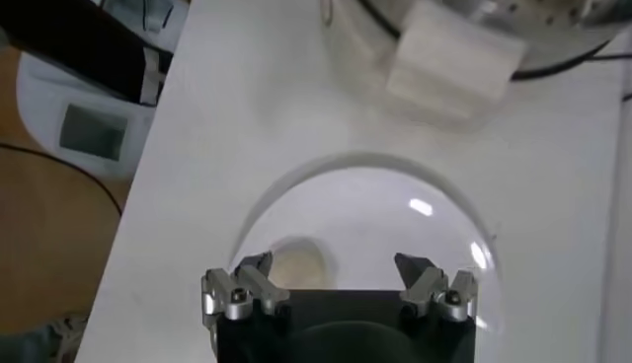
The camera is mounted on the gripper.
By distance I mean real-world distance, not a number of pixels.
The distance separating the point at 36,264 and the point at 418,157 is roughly 131.1 cm.
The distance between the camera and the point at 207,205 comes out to 38.8 cm.
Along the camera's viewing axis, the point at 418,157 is 41.1 cm out.
